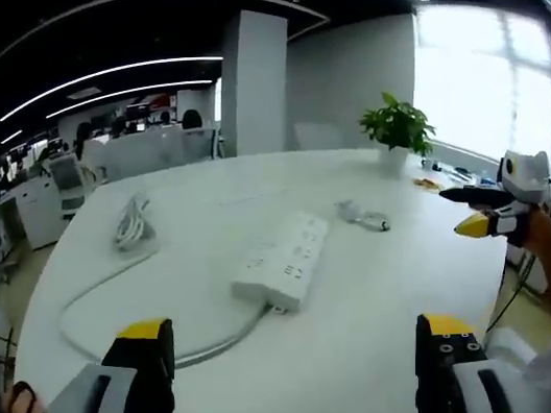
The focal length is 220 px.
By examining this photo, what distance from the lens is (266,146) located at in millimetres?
2960

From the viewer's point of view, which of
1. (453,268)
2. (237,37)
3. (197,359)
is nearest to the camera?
(197,359)

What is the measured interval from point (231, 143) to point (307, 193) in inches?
98.71

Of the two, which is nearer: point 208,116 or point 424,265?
point 424,265

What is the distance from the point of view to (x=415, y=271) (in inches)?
11.54

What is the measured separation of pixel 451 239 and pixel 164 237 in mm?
613

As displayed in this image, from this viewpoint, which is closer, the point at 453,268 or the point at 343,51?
the point at 453,268

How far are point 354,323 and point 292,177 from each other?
60.4 cm

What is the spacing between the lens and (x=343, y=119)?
281.2 cm

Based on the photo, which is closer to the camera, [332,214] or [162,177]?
[332,214]

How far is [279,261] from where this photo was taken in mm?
286

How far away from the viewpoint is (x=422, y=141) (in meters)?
0.785

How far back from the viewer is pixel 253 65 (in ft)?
7.963

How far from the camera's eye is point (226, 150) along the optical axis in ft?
9.971

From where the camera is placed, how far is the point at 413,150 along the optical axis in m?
0.811

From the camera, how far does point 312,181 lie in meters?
0.722

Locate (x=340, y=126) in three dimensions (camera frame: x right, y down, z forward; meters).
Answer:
(0.909, -1.143, 2.900)

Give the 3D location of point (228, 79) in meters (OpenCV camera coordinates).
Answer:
(-0.674, -1.750, 2.643)

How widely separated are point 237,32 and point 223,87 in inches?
33.20

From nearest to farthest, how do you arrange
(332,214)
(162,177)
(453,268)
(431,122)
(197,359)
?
(197,359)
(453,268)
(332,214)
(162,177)
(431,122)

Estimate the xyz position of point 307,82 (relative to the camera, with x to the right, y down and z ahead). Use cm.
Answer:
(49.4, -205.3, 322.2)

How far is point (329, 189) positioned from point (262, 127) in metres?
2.414

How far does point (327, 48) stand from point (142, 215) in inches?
137.20
